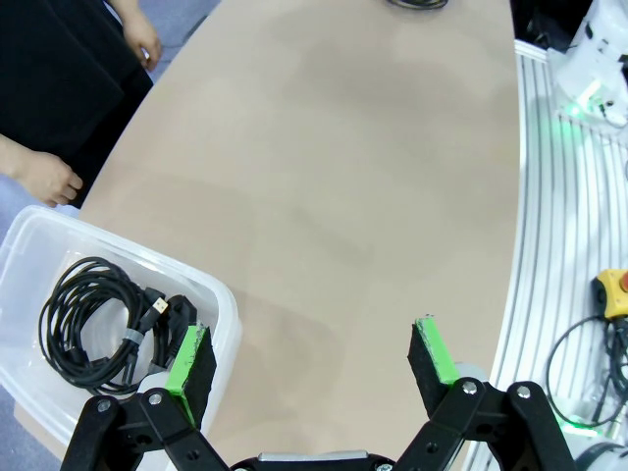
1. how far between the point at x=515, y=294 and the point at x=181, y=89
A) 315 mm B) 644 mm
B) 644 mm
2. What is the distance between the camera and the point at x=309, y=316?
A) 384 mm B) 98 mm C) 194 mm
A) 384 mm
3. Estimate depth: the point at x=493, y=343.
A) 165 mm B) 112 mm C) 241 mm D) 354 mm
D) 354 mm
